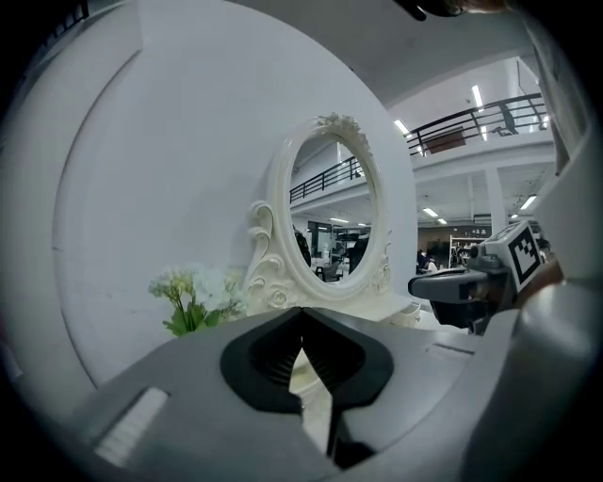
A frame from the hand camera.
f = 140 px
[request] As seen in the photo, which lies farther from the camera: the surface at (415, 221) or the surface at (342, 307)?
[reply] The surface at (415, 221) is further.
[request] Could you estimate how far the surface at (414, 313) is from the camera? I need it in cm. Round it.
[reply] Its depth is about 45 cm.
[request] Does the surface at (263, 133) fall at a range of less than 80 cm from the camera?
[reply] yes
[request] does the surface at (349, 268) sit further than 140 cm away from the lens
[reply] no
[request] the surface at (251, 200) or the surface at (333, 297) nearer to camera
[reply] Should be the surface at (251, 200).
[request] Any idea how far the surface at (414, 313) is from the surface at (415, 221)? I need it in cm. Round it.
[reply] Close to 76 cm.
